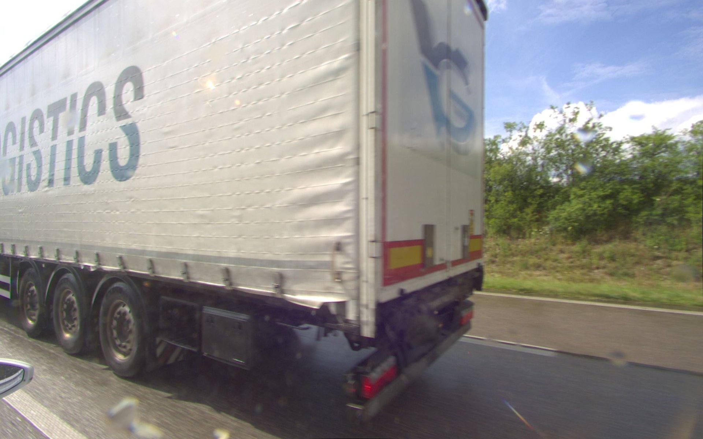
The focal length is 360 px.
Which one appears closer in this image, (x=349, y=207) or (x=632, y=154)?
(x=349, y=207)

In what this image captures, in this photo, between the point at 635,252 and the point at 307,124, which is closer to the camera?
the point at 307,124

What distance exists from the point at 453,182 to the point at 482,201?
2.63 ft

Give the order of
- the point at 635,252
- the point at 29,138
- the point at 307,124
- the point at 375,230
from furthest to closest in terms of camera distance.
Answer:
the point at 635,252 → the point at 29,138 → the point at 307,124 → the point at 375,230

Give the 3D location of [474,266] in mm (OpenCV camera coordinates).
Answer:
(1062, 337, 3107)

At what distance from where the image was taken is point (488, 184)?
3.44m

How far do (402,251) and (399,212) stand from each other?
0.20m

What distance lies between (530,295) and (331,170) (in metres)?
7.46

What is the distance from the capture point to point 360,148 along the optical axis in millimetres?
2061

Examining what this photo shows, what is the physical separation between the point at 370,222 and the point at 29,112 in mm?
5596

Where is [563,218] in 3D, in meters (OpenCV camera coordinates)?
(8.21, -0.28, 13.94)

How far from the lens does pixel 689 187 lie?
43.0 ft

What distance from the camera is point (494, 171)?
370 centimetres

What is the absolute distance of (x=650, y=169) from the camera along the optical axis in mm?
14289

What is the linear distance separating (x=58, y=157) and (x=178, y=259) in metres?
2.82

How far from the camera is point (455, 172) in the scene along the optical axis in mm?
2585

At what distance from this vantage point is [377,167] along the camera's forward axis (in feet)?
6.61

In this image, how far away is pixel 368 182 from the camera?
2035mm

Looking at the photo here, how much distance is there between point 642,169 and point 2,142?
18.7 metres

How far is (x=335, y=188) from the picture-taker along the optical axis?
2148 millimetres

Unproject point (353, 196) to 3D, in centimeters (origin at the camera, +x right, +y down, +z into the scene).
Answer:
(1, -17, 209)

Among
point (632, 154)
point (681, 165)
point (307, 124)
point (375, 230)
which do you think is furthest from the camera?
point (632, 154)

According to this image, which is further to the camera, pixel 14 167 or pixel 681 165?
pixel 681 165
